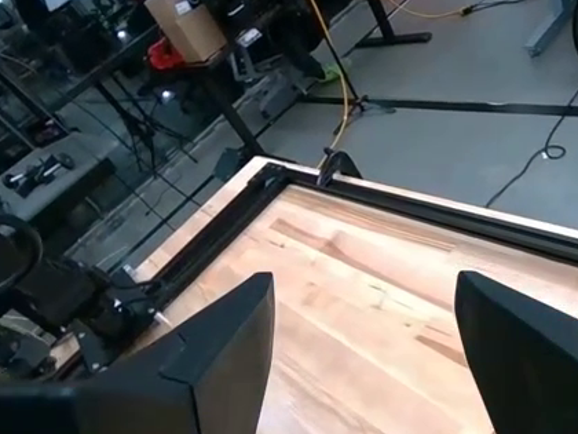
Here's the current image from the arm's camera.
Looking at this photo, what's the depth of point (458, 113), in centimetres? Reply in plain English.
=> Seen from the camera, point (458, 113) lies at a depth of 223 centimetres.
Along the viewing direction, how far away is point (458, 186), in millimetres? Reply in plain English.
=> Point (458, 186) sits 1843 millimetres from the camera.
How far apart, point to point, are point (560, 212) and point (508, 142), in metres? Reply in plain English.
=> Between point (560, 212) and point (508, 142), the distance is 0.50 metres.
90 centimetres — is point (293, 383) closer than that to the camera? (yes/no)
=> yes
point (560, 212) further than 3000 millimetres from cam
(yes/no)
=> no
